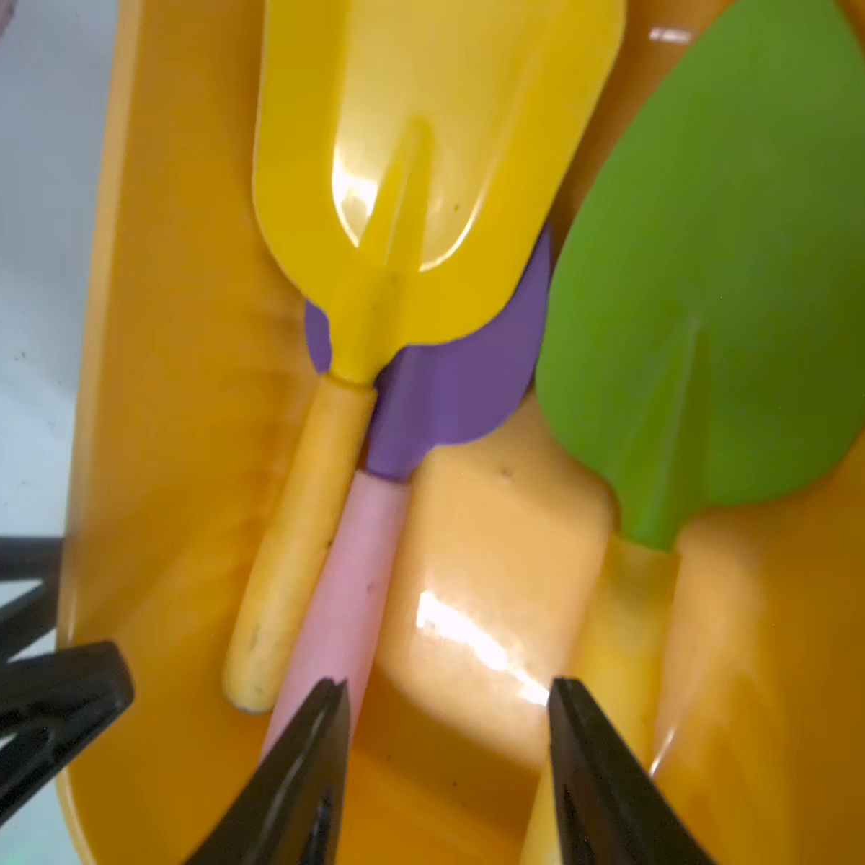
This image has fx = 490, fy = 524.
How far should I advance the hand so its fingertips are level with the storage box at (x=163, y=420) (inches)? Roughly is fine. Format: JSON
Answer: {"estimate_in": 2}
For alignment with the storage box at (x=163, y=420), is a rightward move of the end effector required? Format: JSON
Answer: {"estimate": false}
